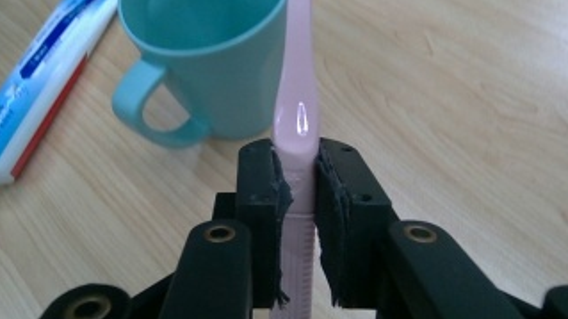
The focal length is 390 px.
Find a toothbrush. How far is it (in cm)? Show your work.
Location: (289, 134)
Opposite edges: (274, 149), (317, 150)
Size in pixels = sqrt((317 - 274)^2 + (150 - 149)^2) = 43 px
Actual size ≈ 1.0 cm
Distance from the camera = focal length * actual size / size in pixels = 390 * 1.0 / 43 = 9.1 cm
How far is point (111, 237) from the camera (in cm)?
24.3
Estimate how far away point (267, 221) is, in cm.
7.5
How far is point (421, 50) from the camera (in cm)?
27.0
